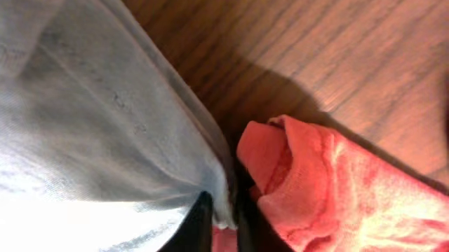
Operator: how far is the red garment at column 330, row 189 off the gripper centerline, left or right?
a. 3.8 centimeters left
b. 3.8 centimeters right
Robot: b
